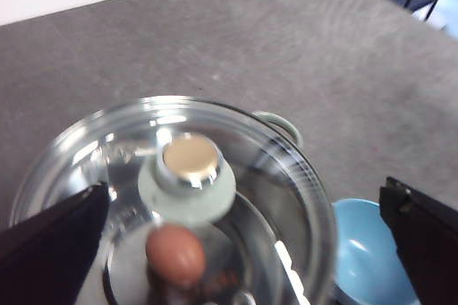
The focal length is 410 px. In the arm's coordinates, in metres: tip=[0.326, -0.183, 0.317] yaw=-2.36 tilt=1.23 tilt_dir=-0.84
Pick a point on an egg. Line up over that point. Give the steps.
Egg: at (174, 250)
Going straight down, the gripper lands: below the picture
Gap right in the picture ≈ -0.032 m
Gap up in the picture ≈ 0.104 m
Picture right, in the arm's axes = (cos(yaw), sin(yaw)) = (cos(-2.36), sin(-2.36)) = (-0.710, -0.704)
Picture up, in the arm's axes = (-sin(yaw), cos(yaw)) = (0.704, -0.710)
Move = gap right × picture right + gap up × picture up = -0.032 × (-0.710, -0.704) + 0.104 × (0.704, -0.710) = (0.096, -0.051) m
Goal = tip + move = (0.326, -0.183) + (0.096, -0.051) = (0.422, -0.234) m
Distance to move = √(0.096² + (-0.051)²) = 0.109 m
Lined up already (within 0.02 m)? 0.109 ≥ 0.02, so no
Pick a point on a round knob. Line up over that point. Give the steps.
Round knob: at (189, 163)
Going straight down, the gripper lands: below the picture
Gap right in the picture ≈ -0.025 m
Gap up in the picture ≈ 0.108 m
Picture right, in the arm's axes = (cos(yaw), sin(yaw)) = (cos(-2.36), sin(-2.36)) = (-0.710, -0.704)
Picture up, in the arm's axes = (-sin(yaw), cos(yaw)) = (0.704, -0.710)
Move = gap right × picture right + gap up × picture up = -0.025 × (-0.710, -0.704) + 0.108 × (0.704, -0.710) = (0.094, -0.059) m
Goal = tip + move = (0.326, -0.183) + (0.094, -0.059) = (0.420, -0.242) m
Distance to move = √(0.094² + (-0.059)²) = 0.111 m
Lined up already (within 0.02 m)? 0.111 ≥ 0.02, so no
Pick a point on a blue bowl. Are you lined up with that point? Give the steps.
Blue bowl: at (371, 280)
Going straight down, the gripper lands: below the picture
Gap right in the picture ≈ 0.173 m
Gap up in the picture ≈ 0.129 m
Picture right, in the arm's axes = (cos(yaw), sin(yaw)) = (cos(-2.36), sin(-2.36)) = (-0.710, -0.704)
Picture up, in the arm's axes = (-sin(yaw), cos(yaw)) = (0.704, -0.710)
Move = gap right × picture right + gap up × picture up = 0.173 × (-0.710, -0.704) + 0.129 × (0.704, -0.710) = (-0.032, -0.213) m
Goal = tip + move = (0.326, -0.183) + (-0.032, -0.213) = (0.294, -0.396) m
Distance to move = √((-0.032)² + (-0.213)²) = 0.215 m
Lined up (within 0.02 m)? 0.215 ≥ 0.02, so no
